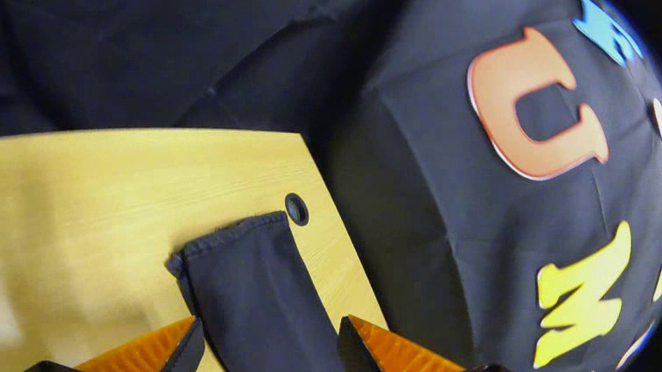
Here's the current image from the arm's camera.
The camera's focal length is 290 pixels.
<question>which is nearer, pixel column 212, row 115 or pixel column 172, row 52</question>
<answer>pixel column 172, row 52</answer>
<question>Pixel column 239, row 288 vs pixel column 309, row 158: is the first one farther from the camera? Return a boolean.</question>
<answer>False</answer>
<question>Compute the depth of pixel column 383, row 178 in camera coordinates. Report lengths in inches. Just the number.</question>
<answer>20.6</answer>
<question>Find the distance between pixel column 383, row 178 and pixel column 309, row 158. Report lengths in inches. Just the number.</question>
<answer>6.2</answer>
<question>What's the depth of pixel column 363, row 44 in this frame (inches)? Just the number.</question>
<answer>20.2</answer>
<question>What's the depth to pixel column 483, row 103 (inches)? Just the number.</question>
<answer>17.8</answer>
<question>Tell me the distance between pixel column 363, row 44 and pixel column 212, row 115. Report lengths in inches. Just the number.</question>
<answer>16.1</answer>
